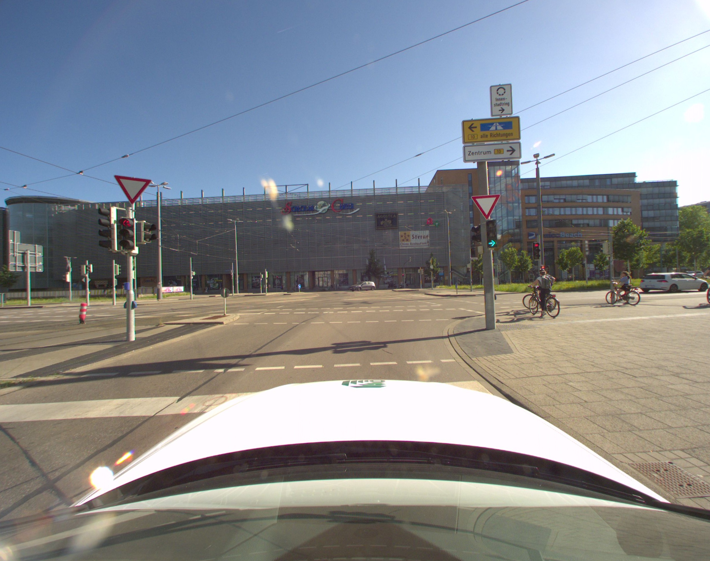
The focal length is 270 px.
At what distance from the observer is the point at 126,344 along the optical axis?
21.9 ft

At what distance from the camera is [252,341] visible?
688 centimetres

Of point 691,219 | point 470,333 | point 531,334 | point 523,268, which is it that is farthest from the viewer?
point 691,219

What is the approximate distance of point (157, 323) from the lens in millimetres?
10005

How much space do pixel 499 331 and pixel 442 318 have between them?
11.2 feet

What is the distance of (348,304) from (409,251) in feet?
156

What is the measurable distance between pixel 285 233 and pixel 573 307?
59772 mm

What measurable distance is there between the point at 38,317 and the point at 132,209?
13360 mm

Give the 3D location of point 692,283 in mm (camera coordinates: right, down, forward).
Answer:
(23893, 296, 19088)

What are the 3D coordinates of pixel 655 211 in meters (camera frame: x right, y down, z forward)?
(81.30, -18.40, 72.98)

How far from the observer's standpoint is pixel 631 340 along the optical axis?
5631 millimetres

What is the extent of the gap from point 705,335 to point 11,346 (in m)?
16.1

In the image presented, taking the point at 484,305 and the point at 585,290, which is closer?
the point at 484,305

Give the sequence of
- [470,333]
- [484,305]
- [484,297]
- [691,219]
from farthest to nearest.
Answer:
[691,219], [484,297], [484,305], [470,333]

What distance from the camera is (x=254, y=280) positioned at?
64.6 meters

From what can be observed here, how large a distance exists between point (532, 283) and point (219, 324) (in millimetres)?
11806

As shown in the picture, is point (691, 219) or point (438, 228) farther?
point (691, 219)

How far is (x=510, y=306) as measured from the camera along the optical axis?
1421 cm

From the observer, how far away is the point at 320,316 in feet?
38.2

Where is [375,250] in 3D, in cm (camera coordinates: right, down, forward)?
(379, -670, 6276)

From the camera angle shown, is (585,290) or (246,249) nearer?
(585,290)

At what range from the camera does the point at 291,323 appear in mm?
9818

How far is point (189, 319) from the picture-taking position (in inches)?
406
